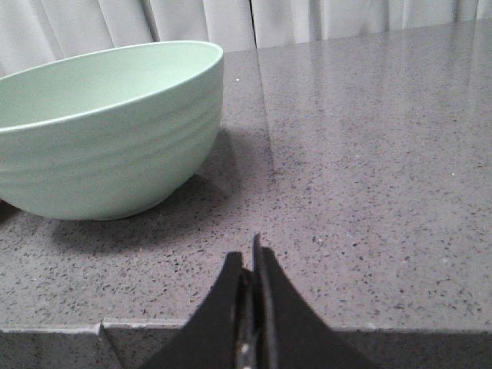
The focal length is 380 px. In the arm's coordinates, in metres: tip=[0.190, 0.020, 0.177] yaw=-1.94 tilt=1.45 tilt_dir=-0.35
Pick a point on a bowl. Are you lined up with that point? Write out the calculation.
Bowl: at (108, 131)
Spot straight below the gripper: below the image
Offset right in the image ≈ -0.072 m
Offset up in the image ≈ 0.101 m
Image right, in the arm's axes = (cos(yaw), sin(yaw)) = (cos(-1.94), sin(-1.94)) = (-0.361, -0.933)
Image up, in the arm's axes = (-sin(yaw), cos(yaw)) = (0.933, -0.361)
Move = offset right × image right + offset up × image up = -0.072 × (-0.361, -0.933) + 0.101 × (0.933, -0.361) = (0.120, 0.031) m
Goal = tip + move = (0.190, 0.020) + (0.120, 0.031) = (0.310, 0.051) m
Distance to move = √(0.120² + 0.031²) = 0.124 m
Lined up (within 0.02 m)? 0.124 ≥ 0.02, so no
